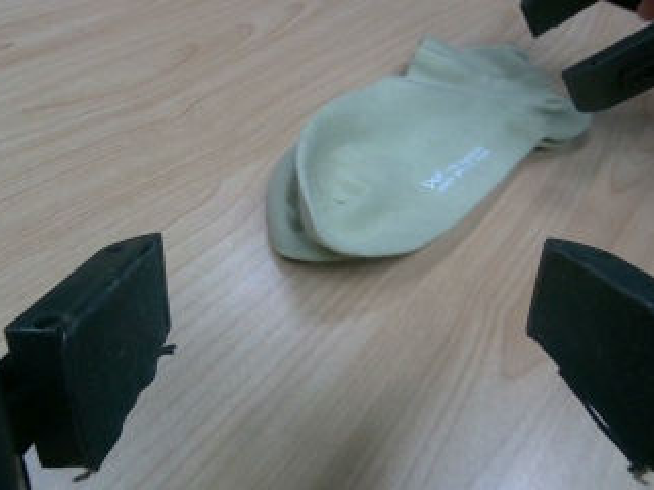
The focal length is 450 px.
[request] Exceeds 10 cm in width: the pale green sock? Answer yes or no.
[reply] No
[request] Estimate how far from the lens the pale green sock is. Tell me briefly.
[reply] Somewhere near 19.7 cm.
